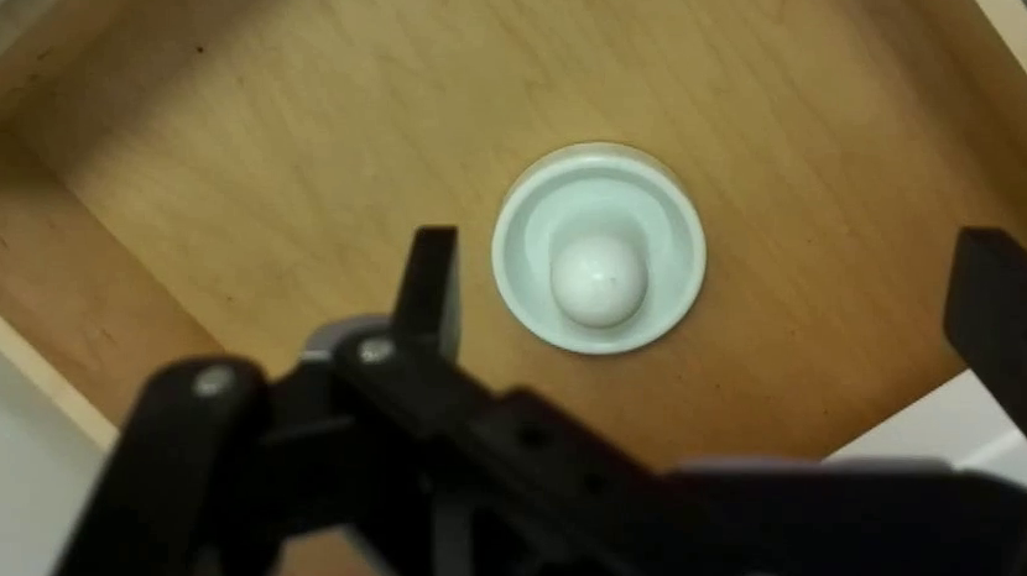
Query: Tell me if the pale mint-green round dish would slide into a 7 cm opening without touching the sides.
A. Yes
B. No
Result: B
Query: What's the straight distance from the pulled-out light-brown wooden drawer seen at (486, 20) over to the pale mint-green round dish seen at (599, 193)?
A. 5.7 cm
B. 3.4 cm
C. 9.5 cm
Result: C
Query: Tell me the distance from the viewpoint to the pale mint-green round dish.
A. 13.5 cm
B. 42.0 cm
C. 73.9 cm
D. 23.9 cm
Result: B
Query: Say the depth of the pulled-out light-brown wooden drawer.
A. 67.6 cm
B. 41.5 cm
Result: B
